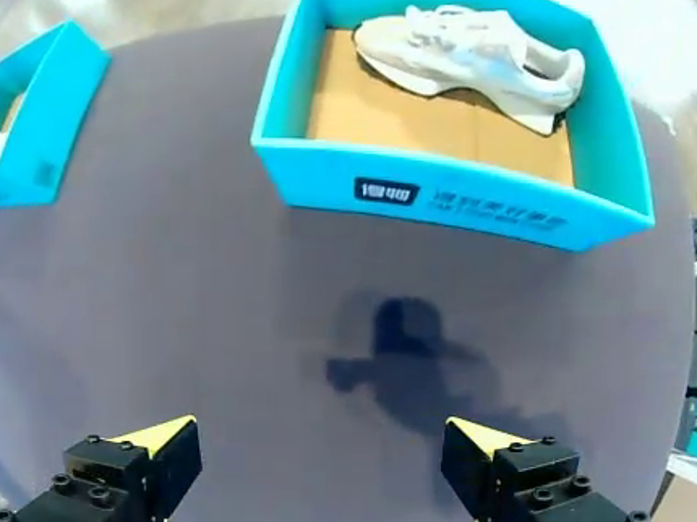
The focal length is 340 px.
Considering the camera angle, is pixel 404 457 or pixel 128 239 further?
pixel 128 239

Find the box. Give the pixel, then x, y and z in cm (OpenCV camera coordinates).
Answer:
(446,195), at (8.7, -5.9, 29.0)

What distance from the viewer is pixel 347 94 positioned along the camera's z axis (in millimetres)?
398

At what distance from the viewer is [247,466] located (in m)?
0.33

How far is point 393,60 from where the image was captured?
0.36 metres

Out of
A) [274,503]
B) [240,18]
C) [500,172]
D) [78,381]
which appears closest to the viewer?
[500,172]

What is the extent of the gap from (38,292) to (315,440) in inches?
19.00

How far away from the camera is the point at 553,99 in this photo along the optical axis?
12.60 inches

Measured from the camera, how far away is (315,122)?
39.2cm

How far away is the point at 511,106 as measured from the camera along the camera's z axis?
0.37 m

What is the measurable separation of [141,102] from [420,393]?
0.56m

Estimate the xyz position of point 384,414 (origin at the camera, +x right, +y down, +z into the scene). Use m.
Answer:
(0.041, 0.163, 0.338)

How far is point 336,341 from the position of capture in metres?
0.35

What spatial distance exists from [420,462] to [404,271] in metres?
0.22

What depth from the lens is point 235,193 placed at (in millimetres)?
385

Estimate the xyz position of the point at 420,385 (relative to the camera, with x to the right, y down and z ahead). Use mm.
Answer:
(79, 131, 343)

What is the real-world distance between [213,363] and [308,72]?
1.172 ft

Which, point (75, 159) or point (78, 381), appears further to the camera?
point (75, 159)
